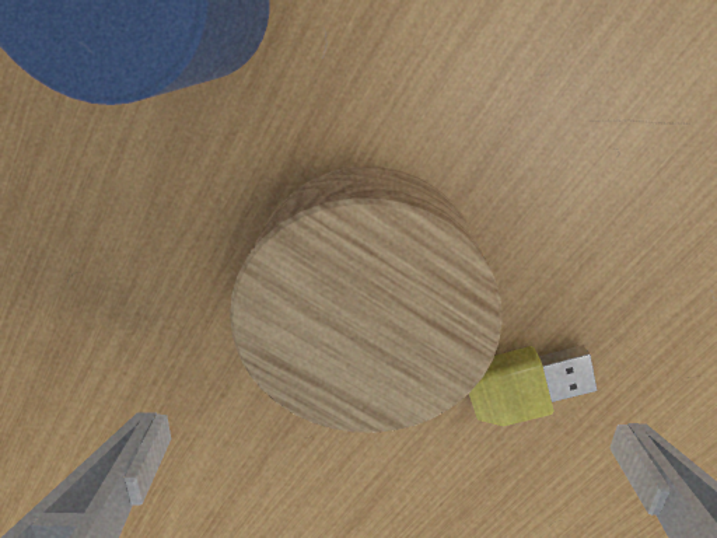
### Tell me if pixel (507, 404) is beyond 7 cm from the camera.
yes

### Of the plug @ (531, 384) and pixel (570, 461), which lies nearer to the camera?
the plug @ (531, 384)

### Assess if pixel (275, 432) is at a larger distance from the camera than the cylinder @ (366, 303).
yes

